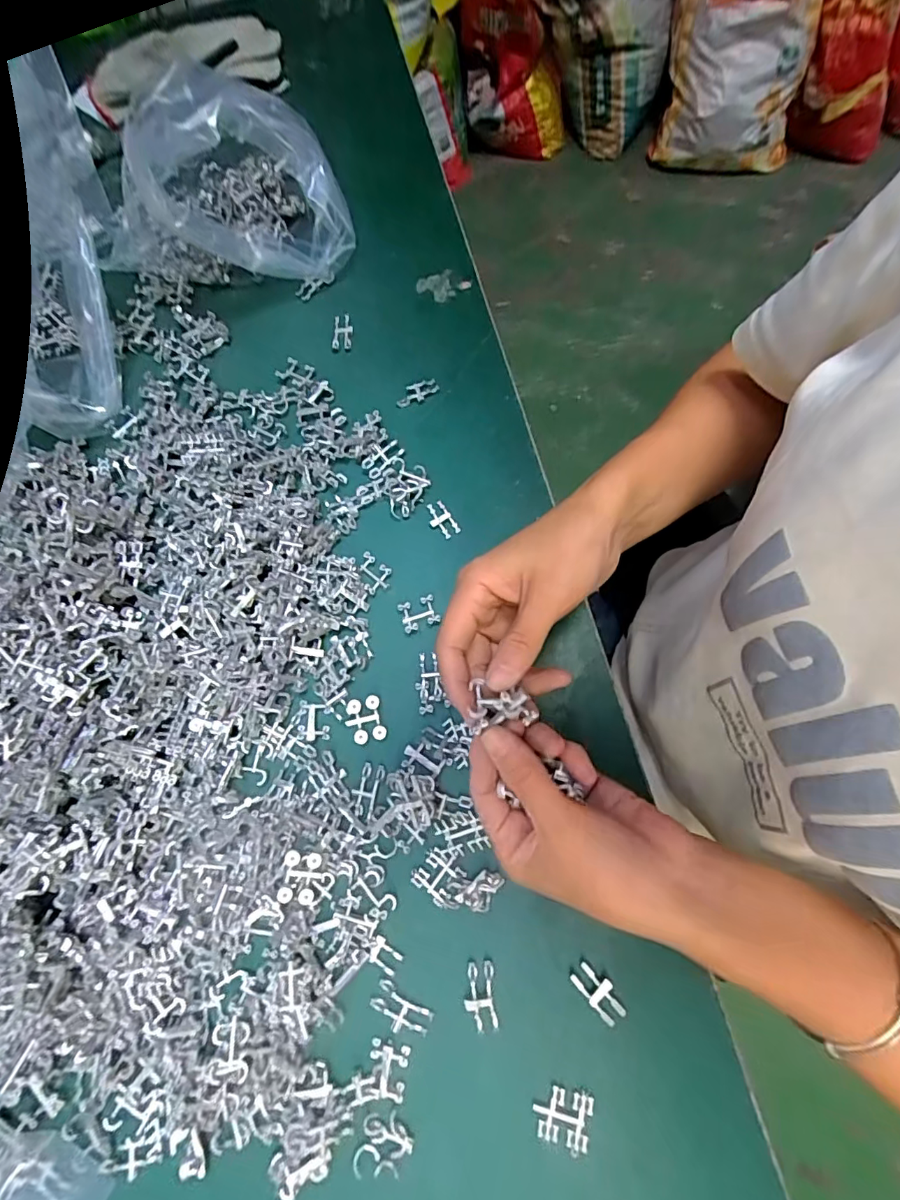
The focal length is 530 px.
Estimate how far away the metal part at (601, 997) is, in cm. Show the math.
Endpoints: (579, 961), (624, 1019)
True size ≈ 4.1 cm
Size in pixels = √((624 − 579)² + (1019 − 961)²) = 73 px
Depth = focal length × true size / size in pixels = 530 × 4.1 / 73 = 29.8 cm
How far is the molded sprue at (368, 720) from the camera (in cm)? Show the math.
Endpoints: (353, 698), (364, 745)
True size ≈ 3.1 cm
Size in pixels = √((364 − 353)² + (745 − 698)²) = 48 px
Depth = focal length × true size / size in pixels = 530 × 3.1 / 48 = 34.2 cm
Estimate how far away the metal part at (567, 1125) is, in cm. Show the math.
Endpoints: (573, 1088), (574, 1157)
True size ≈ 3.7 cm
Size in pixels = √((574 − 573)² + (1157 − 1088)²) = 69 px
Depth = focal length × true size / size in pixels = 530 × 3.7 / 69 = 28.4 cm
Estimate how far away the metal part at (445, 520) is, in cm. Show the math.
Endpoints: (428, 503), (452, 537)
True size ≈ 3.0 cm
Size in pixels = √((452 − 428)² + (537 − 503)²) = 42 px
Depth = focal length × true size / size in pixels = 530 × 3.0 / 42 = 37.9 cm
